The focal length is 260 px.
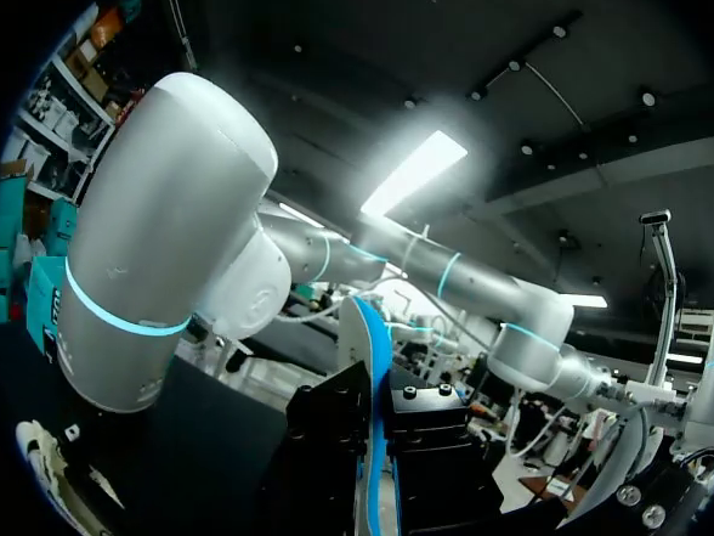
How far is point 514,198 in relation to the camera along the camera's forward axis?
2.154m

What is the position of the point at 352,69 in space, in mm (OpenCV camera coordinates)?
(-79, -1861, 1888)

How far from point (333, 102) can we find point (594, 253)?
368.7 centimetres

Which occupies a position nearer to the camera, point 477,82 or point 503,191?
point 477,82

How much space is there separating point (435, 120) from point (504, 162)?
0.771 m

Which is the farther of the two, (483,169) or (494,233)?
(494,233)

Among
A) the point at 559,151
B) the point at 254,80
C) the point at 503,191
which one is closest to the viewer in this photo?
the point at 559,151

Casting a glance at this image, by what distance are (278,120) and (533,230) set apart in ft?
12.327

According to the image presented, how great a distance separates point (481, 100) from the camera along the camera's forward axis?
1.559 m

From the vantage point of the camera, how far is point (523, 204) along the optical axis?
214.1 centimetres

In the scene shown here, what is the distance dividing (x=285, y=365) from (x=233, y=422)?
0.824 meters

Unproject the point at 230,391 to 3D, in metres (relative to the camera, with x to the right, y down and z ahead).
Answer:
(-0.385, 0.363, 0.634)

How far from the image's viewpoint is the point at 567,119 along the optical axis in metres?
1.188

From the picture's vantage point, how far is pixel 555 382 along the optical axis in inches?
14.14

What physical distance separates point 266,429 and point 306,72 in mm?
2969

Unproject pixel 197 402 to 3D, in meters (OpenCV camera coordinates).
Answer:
(-0.405, 0.329, 0.483)

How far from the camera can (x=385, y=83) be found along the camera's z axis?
74.39 inches

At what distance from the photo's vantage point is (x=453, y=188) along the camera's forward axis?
277.9 cm

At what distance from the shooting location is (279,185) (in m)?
4.664

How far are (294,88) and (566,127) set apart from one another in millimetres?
2799

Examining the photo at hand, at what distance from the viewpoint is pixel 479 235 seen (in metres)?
3.321

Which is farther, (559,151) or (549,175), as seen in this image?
(549,175)

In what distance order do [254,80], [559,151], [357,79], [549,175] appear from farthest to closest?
[254,80], [357,79], [549,175], [559,151]
